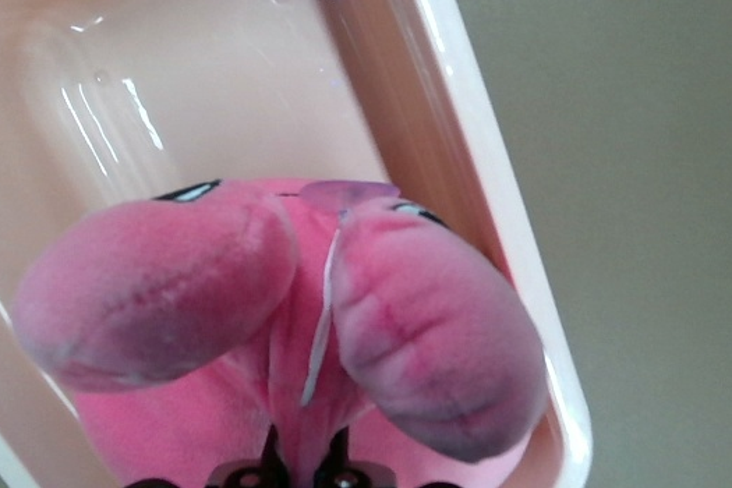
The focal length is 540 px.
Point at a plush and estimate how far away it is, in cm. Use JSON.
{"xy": [202, 314], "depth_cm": 10.8}
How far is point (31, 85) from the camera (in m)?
0.295
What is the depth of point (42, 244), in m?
0.279
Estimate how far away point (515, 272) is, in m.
0.197
